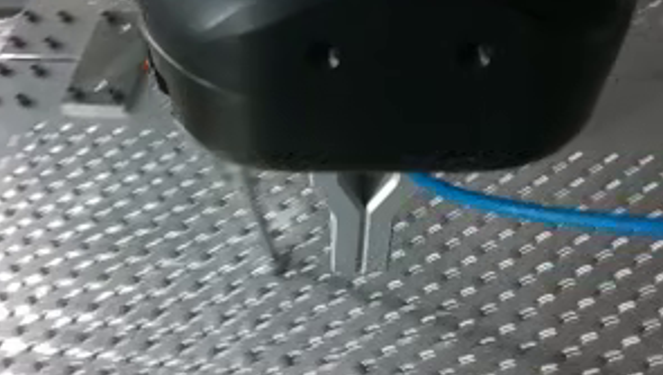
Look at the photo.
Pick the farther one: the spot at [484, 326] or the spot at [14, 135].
The spot at [14, 135].

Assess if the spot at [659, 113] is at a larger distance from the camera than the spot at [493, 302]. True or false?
True.

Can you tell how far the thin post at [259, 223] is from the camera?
Approximately 36.0 cm.

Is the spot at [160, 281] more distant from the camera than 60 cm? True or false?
False.

